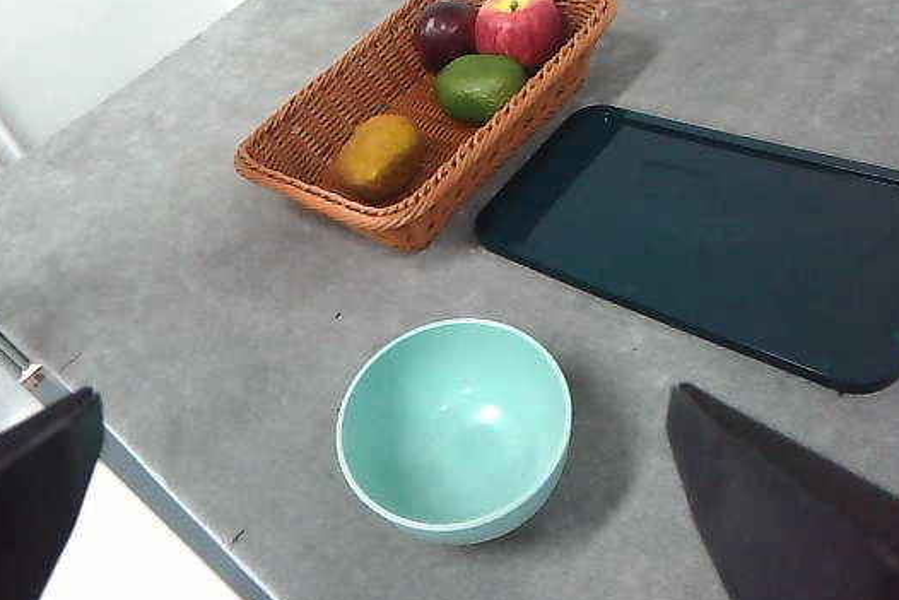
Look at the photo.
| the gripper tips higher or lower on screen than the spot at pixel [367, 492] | higher |
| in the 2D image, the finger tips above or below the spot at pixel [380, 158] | below |
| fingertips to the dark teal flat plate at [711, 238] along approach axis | 34.3 centimeters |
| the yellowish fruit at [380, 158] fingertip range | 44.5 centimeters |
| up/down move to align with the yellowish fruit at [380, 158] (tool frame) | down: 8.5 centimeters |
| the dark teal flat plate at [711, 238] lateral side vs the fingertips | right |
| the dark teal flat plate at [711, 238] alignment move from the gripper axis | right: 20.4 centimeters and down: 11.1 centimeters |
